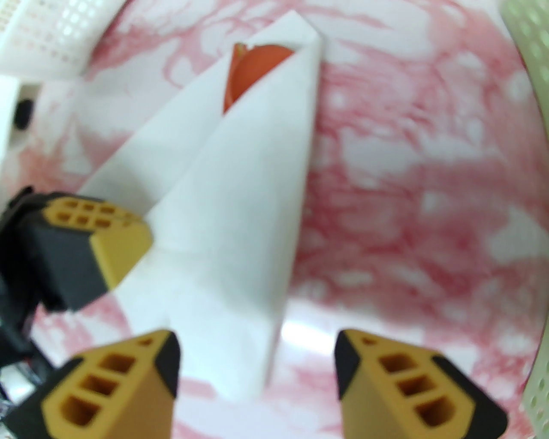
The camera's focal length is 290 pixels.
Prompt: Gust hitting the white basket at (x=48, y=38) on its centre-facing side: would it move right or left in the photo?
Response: Left.

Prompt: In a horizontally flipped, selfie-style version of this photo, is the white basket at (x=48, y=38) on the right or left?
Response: Right.

